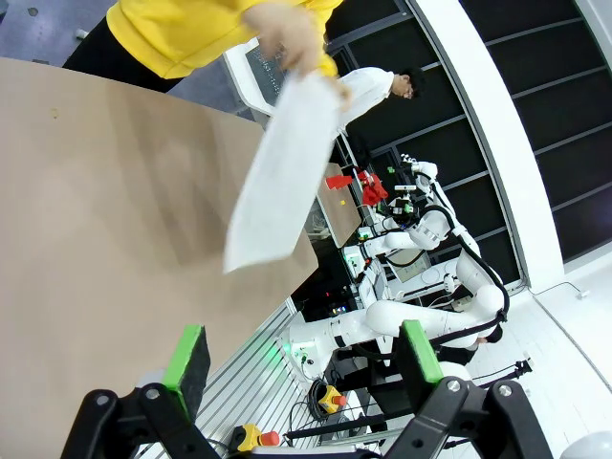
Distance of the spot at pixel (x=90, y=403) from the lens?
About 3.2in.

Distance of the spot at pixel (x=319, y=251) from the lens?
About 84.8in.

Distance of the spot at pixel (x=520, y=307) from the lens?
About 127.9in.

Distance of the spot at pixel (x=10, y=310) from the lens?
About 11.1in.

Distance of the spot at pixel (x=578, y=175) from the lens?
About 122.9in.

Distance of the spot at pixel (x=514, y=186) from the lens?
About 132.2in.

